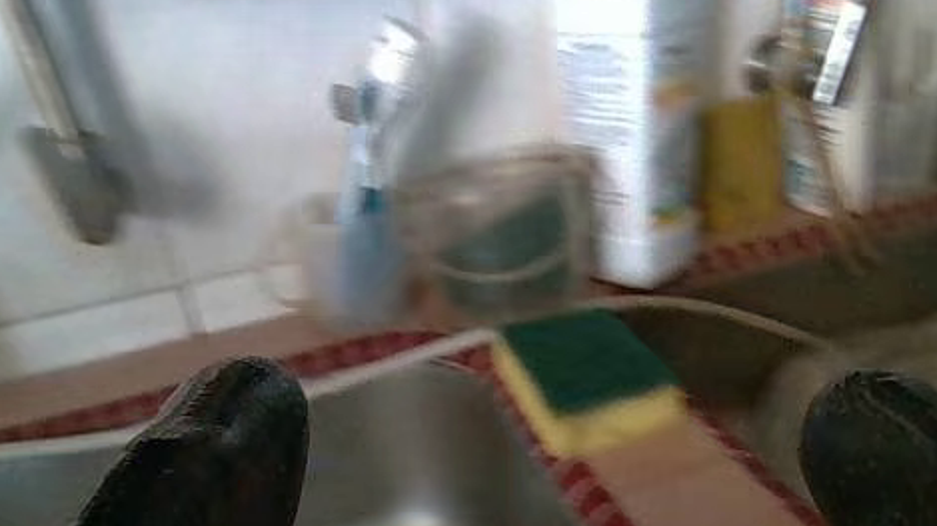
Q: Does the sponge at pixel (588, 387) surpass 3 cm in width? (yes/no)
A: yes
